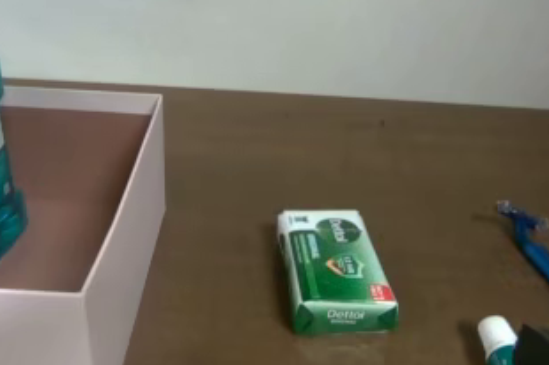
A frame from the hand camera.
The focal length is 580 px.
Query: What does the green soap pack measure across?
Result: 0.055m
Query: distance from camera to the green soap pack?
Result: 0.313m
